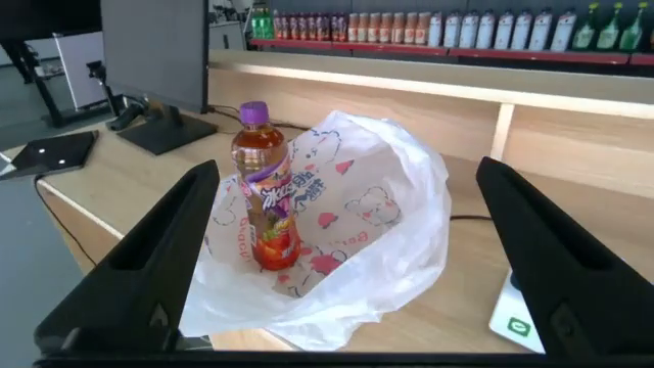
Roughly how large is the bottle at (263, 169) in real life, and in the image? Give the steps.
Actual span ≈ 20.1 cm
Edges: (249, 102), (285, 268)
Apparent span = sqrt((285 - 249)^2 + (268 - 102)^2) = 170 px
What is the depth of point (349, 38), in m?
2.18
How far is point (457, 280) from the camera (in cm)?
37.4
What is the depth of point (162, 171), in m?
0.65
